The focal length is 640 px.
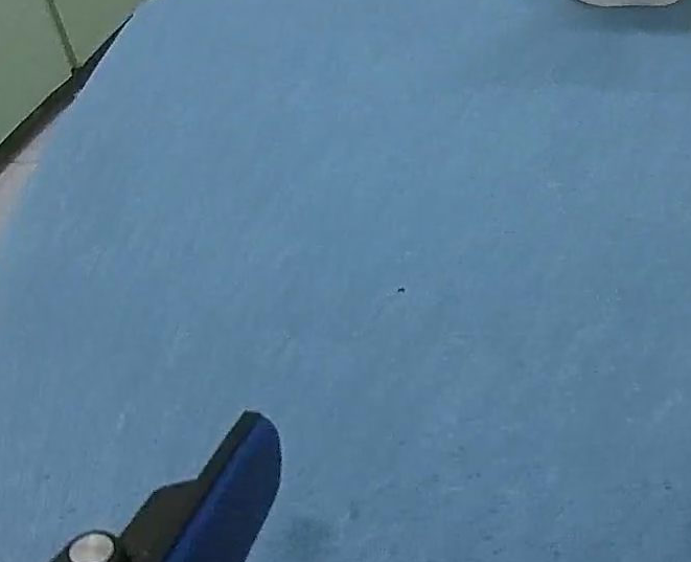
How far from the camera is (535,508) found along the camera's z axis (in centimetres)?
13.3

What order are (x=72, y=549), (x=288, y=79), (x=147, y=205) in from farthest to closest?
(x=288, y=79), (x=147, y=205), (x=72, y=549)

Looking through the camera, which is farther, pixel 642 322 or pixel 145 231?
pixel 145 231

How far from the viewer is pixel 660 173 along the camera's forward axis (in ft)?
0.638

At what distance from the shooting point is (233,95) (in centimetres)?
28.0

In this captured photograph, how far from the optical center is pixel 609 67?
242mm

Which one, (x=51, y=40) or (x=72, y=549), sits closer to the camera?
(x=72, y=549)

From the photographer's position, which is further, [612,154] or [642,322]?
[612,154]

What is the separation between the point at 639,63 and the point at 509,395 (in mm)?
170

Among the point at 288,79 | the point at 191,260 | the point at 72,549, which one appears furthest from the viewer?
the point at 288,79

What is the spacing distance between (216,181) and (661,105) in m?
0.173

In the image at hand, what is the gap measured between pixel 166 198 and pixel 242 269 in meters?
0.056

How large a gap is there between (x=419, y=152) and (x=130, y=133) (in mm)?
139

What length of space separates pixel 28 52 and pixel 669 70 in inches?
57.21

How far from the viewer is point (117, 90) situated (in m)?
0.313

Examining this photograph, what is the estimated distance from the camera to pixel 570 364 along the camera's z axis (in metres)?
0.155

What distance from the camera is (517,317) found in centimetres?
16.9

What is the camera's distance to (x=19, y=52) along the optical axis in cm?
127.6

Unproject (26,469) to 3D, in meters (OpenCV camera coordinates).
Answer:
(-0.098, 0.055, 0.170)

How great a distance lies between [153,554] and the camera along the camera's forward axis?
8.2 cm

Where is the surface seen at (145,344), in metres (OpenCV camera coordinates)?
(-0.062, 0.019, 0.192)

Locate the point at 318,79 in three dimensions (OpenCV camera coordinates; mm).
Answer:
(-14, -88, 275)

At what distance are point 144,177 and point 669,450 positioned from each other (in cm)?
21.3
